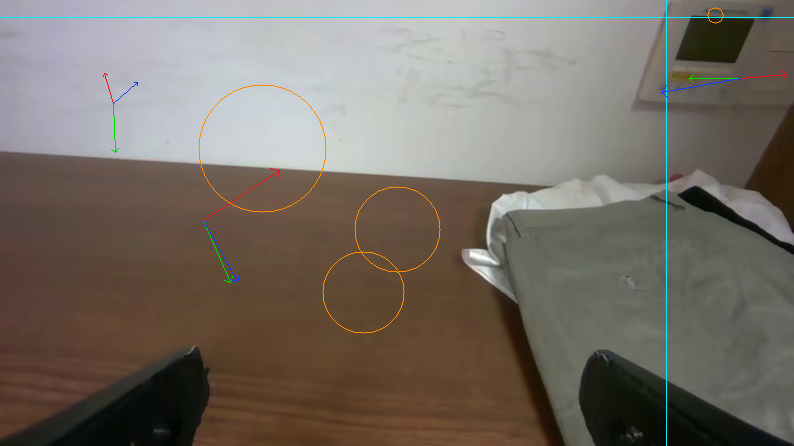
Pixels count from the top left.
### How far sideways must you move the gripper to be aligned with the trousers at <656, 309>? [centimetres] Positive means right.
23.2

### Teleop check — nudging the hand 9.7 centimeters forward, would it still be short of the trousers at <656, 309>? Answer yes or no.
Yes.

